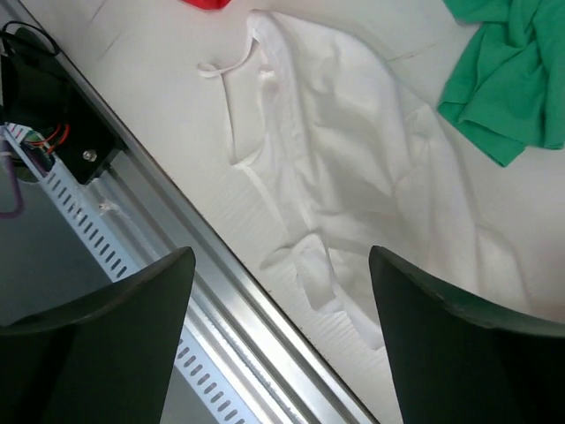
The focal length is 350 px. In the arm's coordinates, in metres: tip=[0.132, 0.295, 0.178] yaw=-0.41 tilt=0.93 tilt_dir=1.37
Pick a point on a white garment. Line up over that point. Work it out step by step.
White garment: at (354, 167)
Spot straight below the gripper: (334, 239)
Offset right in the image ≈ 0.019 m
Offset up in the image ≈ 0.063 m
Image right, in the arm's axes = (cos(yaw), sin(yaw)) = (cos(-0.41), sin(-0.41)) = (0.917, -0.399)
Image up, in the arm's axes = (-sin(yaw), cos(yaw)) = (0.399, 0.917)
Move = offset right · image right + offset up · image up = 0.019 · (0.917, -0.399) + 0.063 · (0.399, 0.917) = (0.043, 0.050) m
Goal = tip + move = (0.132, 0.295) + (0.043, 0.050) = (0.175, 0.345) m
Length of the move = √(0.043² + 0.050²) = 0.066 m
Lined up before moving (within 0.02 m)? 0.066 ≥ 0.02, so no
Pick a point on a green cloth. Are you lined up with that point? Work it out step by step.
Green cloth: at (503, 97)
Spot straight below the gripper: (334, 239)
Offset right in the image ≈ 0.131 m
Offset up in the image ≈ 0.107 m
Image right, in the arm's axes = (cos(yaw), sin(yaw)) = (cos(-0.41), sin(-0.41)) = (0.917, -0.399)
Image up, in the arm's axes = (-sin(yaw), cos(yaw)) = (0.399, 0.917)
Move = offset right · image right + offset up · image up = 0.131 · (0.917, -0.399) + 0.107 · (0.399, 0.917) = (0.163, 0.046) m
Goal = tip + move = (0.132, 0.295) + (0.163, 0.046) = (0.295, 0.341) m
Length of the move = √(0.163² + 0.046²) = 0.169 m
Lined up (within 0.02 m)? 0.169 ≥ 0.02, so no
